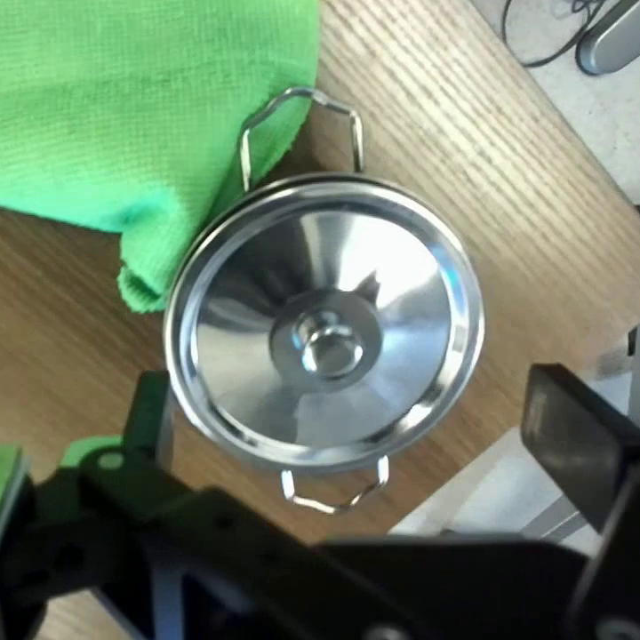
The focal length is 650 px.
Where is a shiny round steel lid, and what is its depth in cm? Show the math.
Location: (325, 309)
Edge pixels: (165, 322), (483, 322)
Size in the image = 483 - 165 = 318 px
True size ~ 9.2 cm
Distance = focal length * true size / size in the image = 650 * 9.2 / 318 = 18.8 cm
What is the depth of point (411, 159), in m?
0.22
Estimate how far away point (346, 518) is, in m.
0.26
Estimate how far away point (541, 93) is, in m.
0.21
